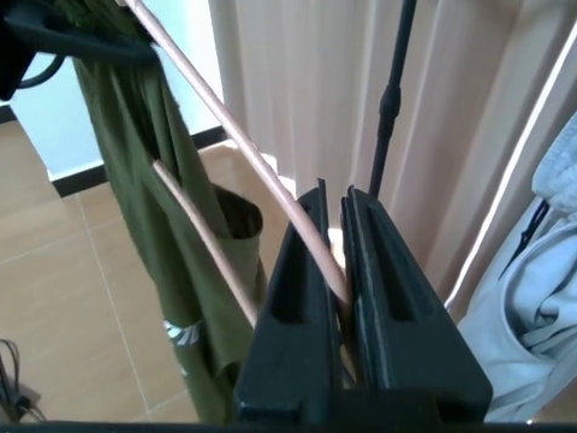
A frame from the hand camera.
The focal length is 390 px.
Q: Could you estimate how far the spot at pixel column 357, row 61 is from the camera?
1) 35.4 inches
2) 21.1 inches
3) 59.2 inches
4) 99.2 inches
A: 1
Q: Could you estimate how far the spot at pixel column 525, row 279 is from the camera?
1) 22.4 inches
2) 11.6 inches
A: 2
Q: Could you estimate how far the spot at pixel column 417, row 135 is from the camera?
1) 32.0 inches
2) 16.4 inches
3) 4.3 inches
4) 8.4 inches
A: 1
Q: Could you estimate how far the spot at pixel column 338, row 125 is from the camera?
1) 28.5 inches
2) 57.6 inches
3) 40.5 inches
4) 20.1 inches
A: 3
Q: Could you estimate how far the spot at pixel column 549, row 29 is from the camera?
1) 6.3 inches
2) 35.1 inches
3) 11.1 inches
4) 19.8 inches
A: 4
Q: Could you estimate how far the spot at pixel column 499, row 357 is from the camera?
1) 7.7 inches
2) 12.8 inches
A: 2
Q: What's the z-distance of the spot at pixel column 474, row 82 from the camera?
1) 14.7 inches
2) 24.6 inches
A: 2
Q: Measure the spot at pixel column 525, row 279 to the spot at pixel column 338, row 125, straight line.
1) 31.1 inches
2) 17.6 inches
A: 1
